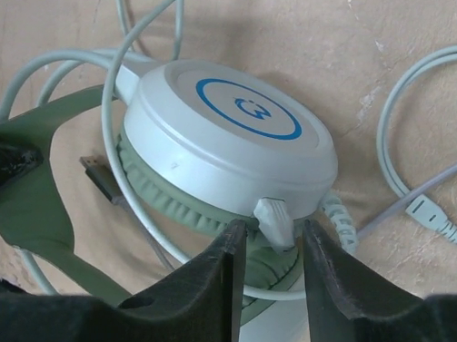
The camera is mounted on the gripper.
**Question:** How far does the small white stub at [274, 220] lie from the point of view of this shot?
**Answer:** 14.4 centimetres.

